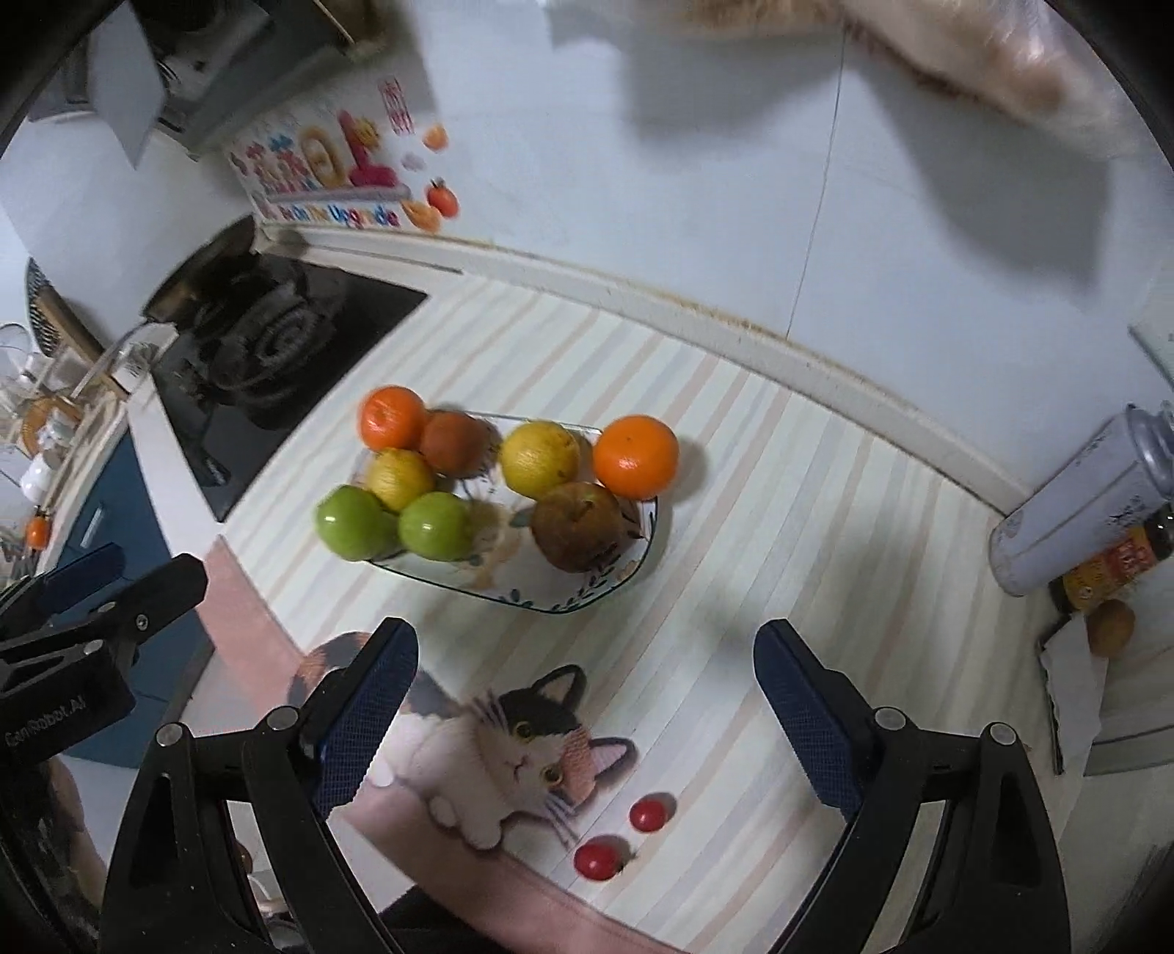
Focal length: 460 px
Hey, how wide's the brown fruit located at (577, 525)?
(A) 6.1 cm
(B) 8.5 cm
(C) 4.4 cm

A

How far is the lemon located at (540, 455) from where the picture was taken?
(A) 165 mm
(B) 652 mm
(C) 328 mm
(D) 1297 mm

C

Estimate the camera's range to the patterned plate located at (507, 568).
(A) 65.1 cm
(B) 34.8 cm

B

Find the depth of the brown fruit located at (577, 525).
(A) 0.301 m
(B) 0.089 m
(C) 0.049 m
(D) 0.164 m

A

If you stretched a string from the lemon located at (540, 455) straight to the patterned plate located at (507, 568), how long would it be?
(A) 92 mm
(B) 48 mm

A

